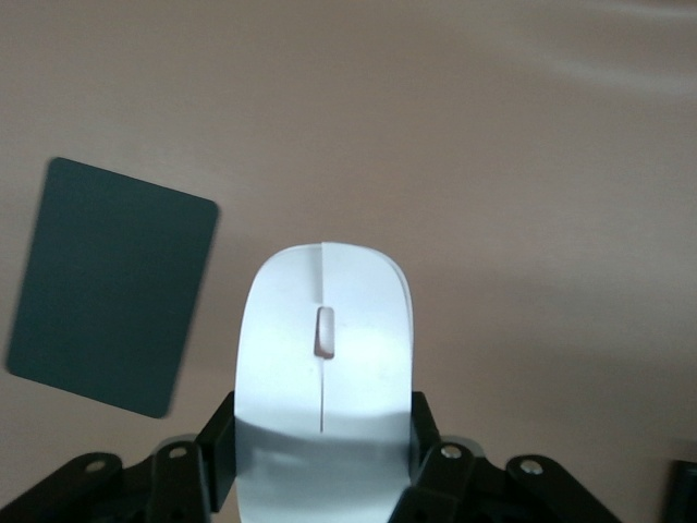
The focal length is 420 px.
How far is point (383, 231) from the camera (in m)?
0.369
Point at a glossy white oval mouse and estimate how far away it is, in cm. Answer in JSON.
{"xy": [322, 381], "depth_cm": 12.8}
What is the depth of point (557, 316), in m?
0.368
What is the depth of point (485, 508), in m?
0.103
